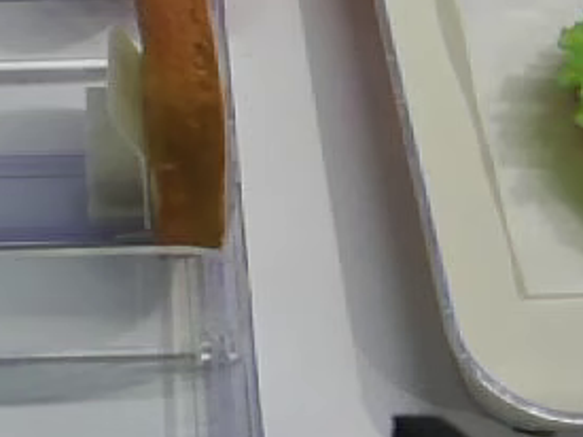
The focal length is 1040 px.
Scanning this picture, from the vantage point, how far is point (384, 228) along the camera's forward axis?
0.367m

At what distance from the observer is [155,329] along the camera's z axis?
333mm

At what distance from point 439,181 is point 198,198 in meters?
0.110

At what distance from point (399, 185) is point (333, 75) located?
0.055 meters

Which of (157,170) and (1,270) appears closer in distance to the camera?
(157,170)

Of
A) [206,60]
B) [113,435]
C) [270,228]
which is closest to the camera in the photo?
[206,60]

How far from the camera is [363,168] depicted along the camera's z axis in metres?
0.381

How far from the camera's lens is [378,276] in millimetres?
356

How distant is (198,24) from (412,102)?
126 mm

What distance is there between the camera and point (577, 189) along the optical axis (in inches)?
14.85

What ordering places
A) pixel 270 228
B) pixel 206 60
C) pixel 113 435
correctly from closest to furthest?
pixel 206 60, pixel 113 435, pixel 270 228

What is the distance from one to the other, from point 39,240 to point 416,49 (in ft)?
0.515

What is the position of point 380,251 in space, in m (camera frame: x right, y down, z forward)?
(0.030, 0.011, 0.362)

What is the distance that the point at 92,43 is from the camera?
0.399 meters

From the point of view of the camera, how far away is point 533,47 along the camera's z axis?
0.416 meters

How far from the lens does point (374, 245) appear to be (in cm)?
36.3

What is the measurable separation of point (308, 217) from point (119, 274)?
70 millimetres

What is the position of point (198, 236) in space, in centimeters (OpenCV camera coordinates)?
(-2.6, 0.5, 29.2)

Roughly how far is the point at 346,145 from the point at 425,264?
5.5 cm

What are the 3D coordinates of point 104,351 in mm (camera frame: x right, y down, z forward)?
(-59, 42, 327)

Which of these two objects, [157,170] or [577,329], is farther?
[577,329]

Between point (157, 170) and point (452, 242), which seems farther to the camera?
point (452, 242)

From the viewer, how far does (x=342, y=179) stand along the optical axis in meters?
0.378
